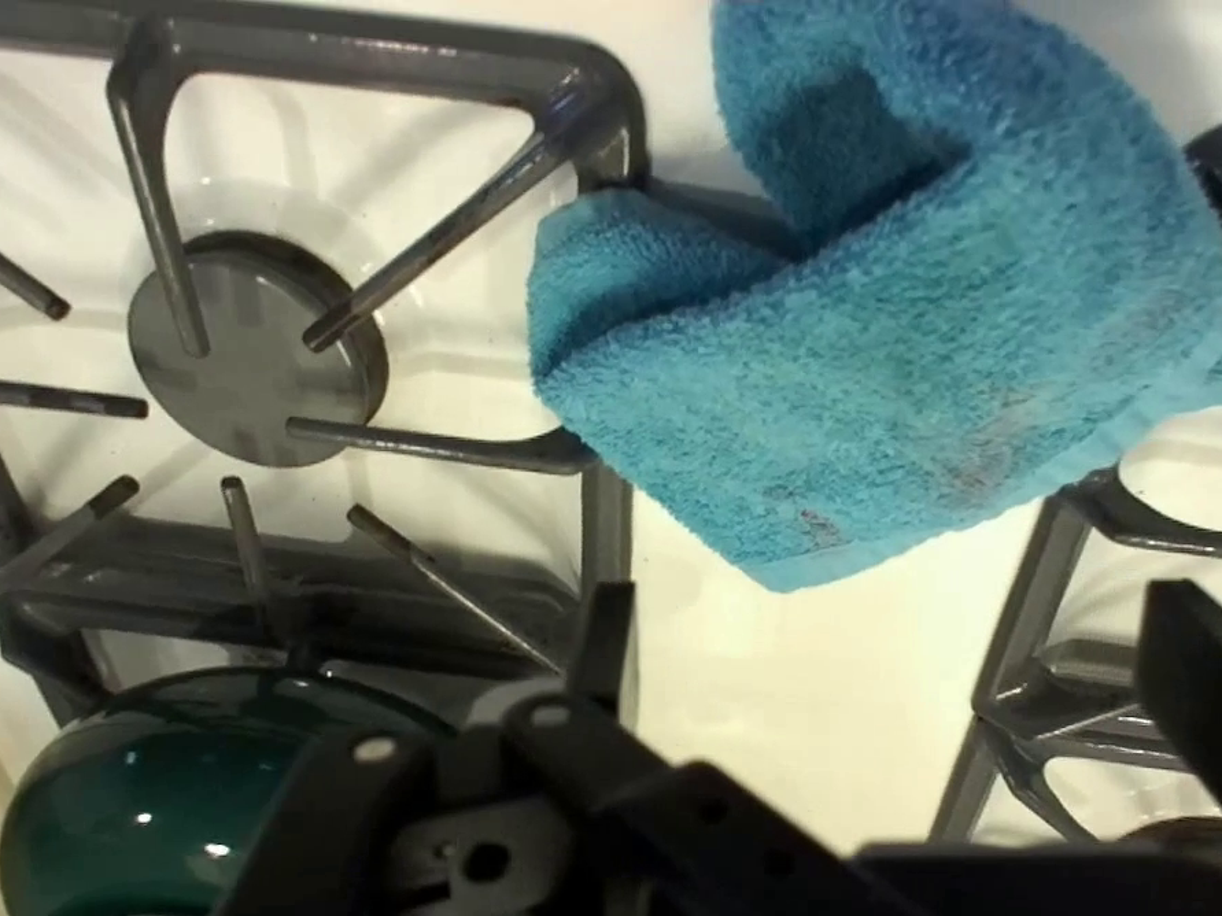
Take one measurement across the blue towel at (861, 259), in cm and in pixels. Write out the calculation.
True size ≈ 14.6 cm
Edges: (559, 417), (1151, 108)
Apparent size = √((1151 − 559)² + (417 − 108)²) = 668 px
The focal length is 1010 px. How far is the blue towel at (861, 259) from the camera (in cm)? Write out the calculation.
Distance = focal length × true size / apparent size = 1010 × 14.6 / 668 = 22.1 cm
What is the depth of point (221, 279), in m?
0.32
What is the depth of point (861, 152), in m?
0.22
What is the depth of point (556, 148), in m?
0.26
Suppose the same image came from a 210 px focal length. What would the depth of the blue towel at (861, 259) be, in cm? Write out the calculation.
Distance = focal length × true size / apparent size = 210 × 14.6 / 668 = 4.6 cm
